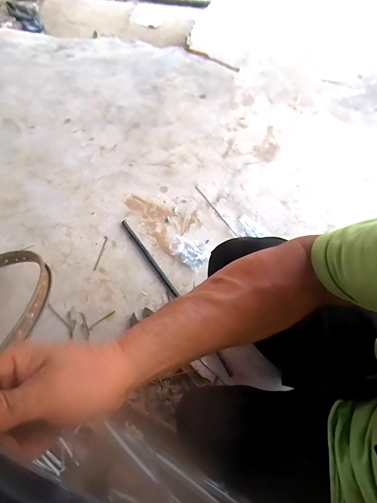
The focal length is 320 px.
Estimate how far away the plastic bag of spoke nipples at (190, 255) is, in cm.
93.5
